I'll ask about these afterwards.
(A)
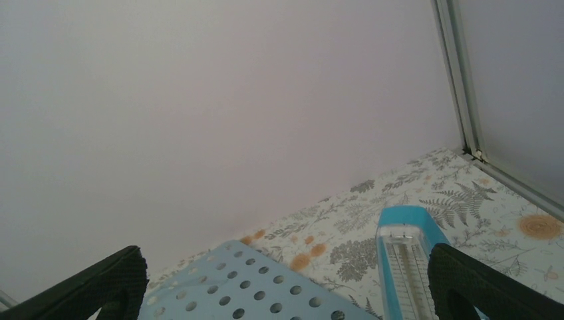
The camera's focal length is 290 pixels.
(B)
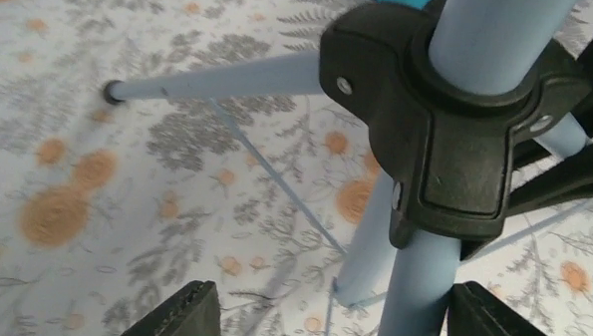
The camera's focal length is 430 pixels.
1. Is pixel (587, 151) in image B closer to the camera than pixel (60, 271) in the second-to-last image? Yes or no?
yes
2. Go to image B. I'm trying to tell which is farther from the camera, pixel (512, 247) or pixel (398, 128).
pixel (512, 247)
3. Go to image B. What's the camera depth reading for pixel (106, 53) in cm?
39.3
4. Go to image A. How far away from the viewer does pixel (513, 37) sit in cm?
39.8
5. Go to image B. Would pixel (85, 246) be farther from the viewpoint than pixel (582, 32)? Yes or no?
no
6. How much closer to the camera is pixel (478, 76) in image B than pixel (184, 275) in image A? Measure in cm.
56.8
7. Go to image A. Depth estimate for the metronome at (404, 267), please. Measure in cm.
24.6
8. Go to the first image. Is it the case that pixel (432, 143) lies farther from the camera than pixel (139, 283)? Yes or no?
yes
